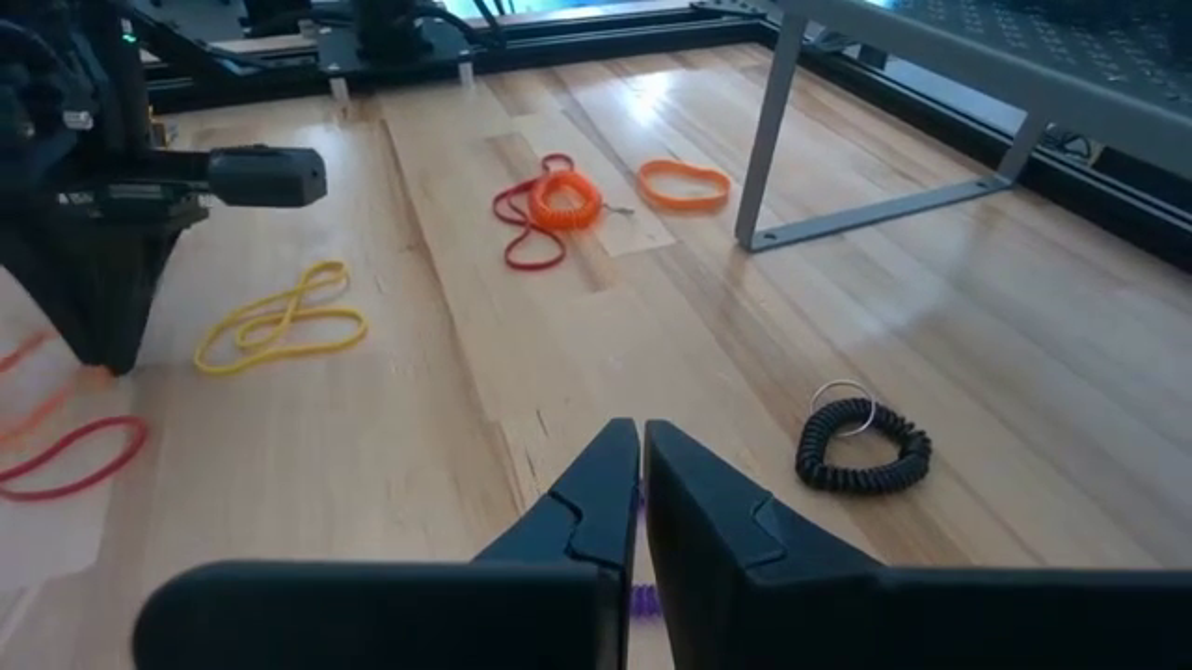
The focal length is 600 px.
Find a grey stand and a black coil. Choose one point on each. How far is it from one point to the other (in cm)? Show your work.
Grey stand: pixel (850, 220), depth ~ 36.4 cm
Black coil: pixel (880, 481), depth ~ 21.9 cm
Offset across the image ~ 13.4 cm
Depth offset = 36.4 - 21.9 = 14.5 cm
Straight-line distance = sqrt(offset across the image**2 + depth offset**2) = sqrt(13.4**2 + 14.5**2) = 19.7 cm
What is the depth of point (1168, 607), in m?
0.034
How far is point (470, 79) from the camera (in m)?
0.524
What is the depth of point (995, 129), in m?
0.419
